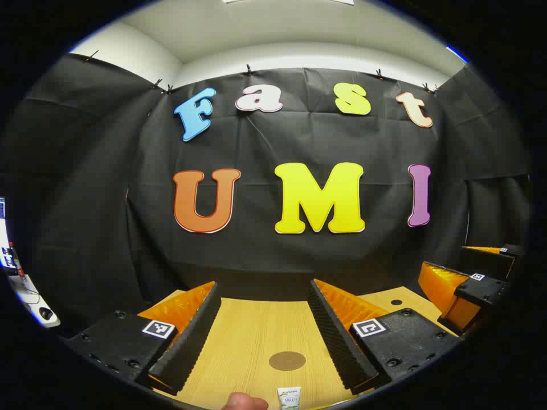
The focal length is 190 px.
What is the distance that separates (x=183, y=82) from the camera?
746mm

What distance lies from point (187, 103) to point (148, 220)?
673 millimetres

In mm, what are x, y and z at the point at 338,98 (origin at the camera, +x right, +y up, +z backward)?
(312, 578, -689)

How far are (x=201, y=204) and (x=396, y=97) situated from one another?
3.929 ft

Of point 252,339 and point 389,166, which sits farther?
point 389,166

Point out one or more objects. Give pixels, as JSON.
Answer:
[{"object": "toothpaste", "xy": [289, 397]}, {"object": "flat round coaster", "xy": [287, 360]}]

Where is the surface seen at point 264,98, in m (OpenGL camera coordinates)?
(-0.039, 0.561, -0.709)

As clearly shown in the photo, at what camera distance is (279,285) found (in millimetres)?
629

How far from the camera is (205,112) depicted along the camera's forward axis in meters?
0.71

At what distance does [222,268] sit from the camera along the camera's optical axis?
0.63m

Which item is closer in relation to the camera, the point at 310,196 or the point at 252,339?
the point at 252,339

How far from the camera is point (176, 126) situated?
28.01 inches

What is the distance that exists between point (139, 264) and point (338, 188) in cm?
92.8

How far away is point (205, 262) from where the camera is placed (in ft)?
2.09

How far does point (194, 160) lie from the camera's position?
68.4 centimetres

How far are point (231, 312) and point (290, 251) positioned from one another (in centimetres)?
33.1

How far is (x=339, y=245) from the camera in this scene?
0.63m

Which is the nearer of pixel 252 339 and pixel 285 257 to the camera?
pixel 252 339
